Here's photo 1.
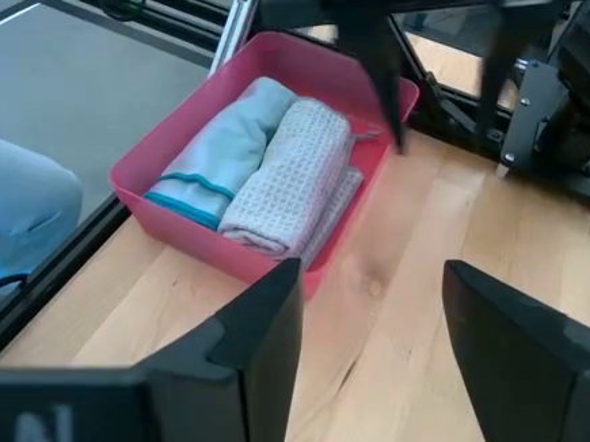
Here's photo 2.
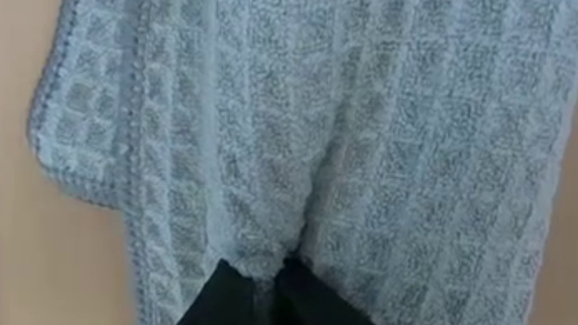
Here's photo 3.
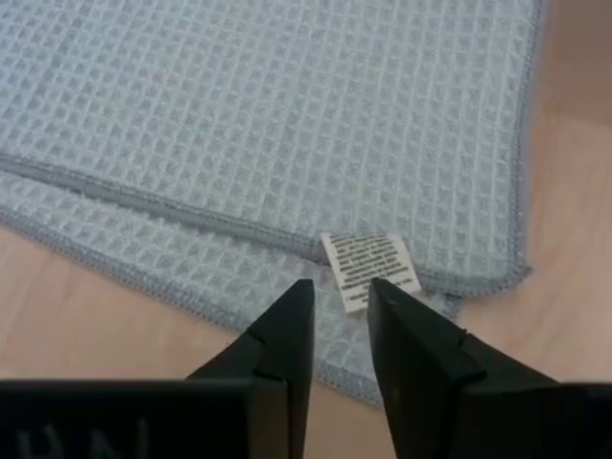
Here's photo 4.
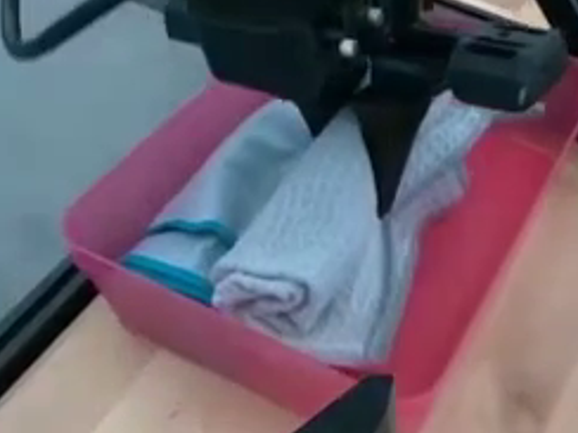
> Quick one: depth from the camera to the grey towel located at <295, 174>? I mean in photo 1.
37.9 centimetres.
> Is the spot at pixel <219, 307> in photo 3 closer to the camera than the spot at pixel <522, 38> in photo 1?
Yes.
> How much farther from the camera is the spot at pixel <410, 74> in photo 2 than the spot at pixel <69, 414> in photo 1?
6.5 centimetres.
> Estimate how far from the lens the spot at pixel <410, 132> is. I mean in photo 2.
10.2 centimetres.
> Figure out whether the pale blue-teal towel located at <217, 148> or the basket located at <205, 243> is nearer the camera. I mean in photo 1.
The basket.
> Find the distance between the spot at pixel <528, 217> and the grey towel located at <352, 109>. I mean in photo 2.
4.0 centimetres.
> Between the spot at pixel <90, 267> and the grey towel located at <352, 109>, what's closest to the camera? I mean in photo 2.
The grey towel located at <352, 109>.
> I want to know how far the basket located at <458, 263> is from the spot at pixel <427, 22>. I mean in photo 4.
14.8 centimetres.
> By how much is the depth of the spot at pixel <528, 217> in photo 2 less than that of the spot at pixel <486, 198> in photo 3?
5.6 centimetres.
